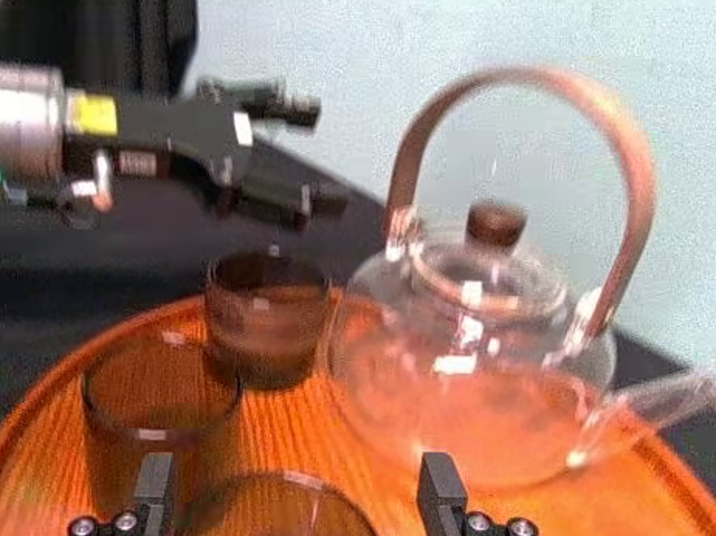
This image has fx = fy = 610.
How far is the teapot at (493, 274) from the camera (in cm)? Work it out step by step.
Actual size: about 18.8 cm
Endpoints: (439, 94), (554, 475)
Apparent size = sqrt((554 - 439)^2 + (475 - 94)^2) = 398 px
Depth = focal length * actual size / apparent size = 610 * 18.8 / 398 = 28.8 cm
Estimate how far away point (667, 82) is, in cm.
40.8
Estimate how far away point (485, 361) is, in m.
0.272
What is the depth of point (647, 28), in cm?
41.1
